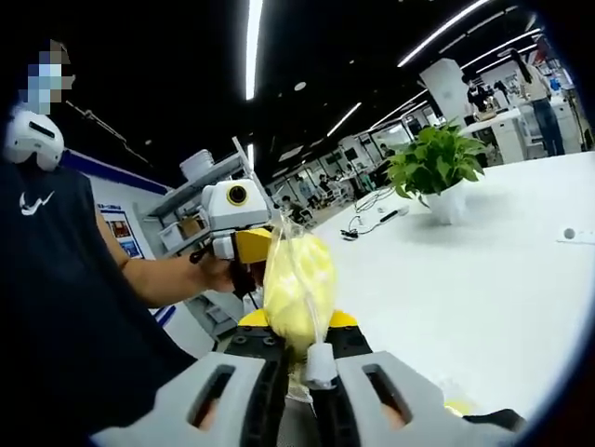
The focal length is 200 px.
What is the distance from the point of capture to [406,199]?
1032mm

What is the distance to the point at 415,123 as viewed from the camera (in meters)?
4.325

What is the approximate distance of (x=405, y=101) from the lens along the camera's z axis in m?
4.211

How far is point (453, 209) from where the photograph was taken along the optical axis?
1.603 ft

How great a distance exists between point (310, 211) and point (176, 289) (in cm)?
529.2

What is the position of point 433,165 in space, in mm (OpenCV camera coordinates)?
(399, -163, 465)

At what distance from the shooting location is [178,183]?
3.705 metres

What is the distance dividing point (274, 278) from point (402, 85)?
243.29 inches

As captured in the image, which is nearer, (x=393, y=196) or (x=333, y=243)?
(x=333, y=243)

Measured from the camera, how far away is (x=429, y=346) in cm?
22.8

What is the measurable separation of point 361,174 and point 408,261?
16.293 feet

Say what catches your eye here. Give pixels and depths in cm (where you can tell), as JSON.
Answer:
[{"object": "wide white table", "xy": [483, 279]}, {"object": "potted plant", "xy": [437, 166], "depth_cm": 41.9}, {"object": "clear plastic bag", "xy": [296, 284]}, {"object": "dark shirt", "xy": [56, 317]}]

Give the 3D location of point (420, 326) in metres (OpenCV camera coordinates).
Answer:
(0.235, 0.205, 0.285)

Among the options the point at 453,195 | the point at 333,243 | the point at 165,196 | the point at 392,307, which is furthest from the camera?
the point at 165,196

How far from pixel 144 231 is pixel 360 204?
8.125 ft

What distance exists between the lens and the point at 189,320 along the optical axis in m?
1.879

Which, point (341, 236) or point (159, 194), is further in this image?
point (159, 194)

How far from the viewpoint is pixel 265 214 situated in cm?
25.2
